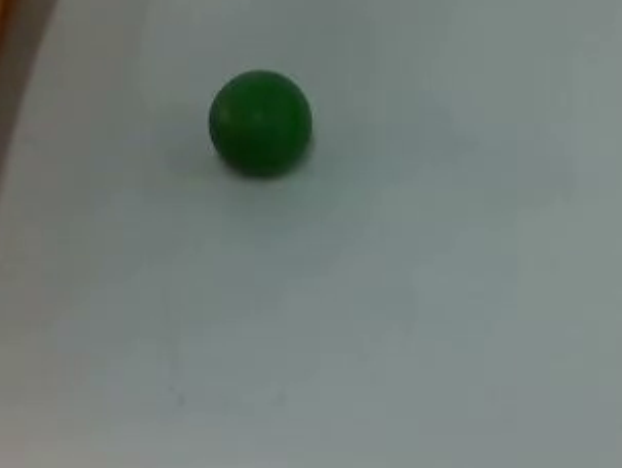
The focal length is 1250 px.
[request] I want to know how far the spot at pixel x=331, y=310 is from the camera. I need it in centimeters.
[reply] 50.0 centimeters.
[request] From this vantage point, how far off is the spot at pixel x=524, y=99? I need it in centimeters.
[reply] 57.3 centimeters.
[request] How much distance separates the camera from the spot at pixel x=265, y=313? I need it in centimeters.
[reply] 50.2 centimeters.
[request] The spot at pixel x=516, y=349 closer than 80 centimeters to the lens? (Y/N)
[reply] Y.
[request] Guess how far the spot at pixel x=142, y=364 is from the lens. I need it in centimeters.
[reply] 49.1 centimeters.
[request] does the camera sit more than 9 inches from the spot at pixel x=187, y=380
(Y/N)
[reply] Y.
